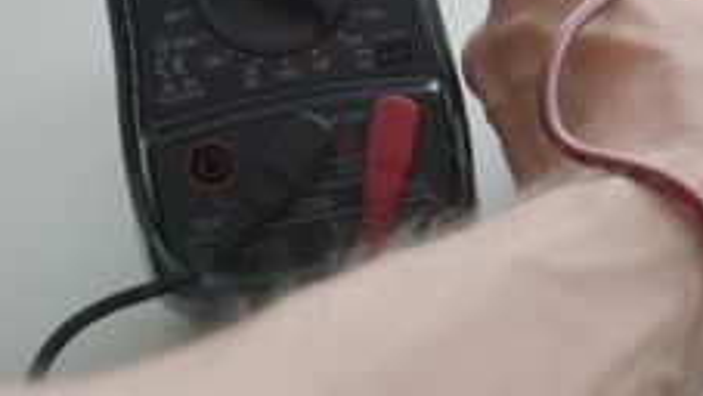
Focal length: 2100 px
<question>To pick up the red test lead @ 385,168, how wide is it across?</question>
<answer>About 1.0 cm</answer>
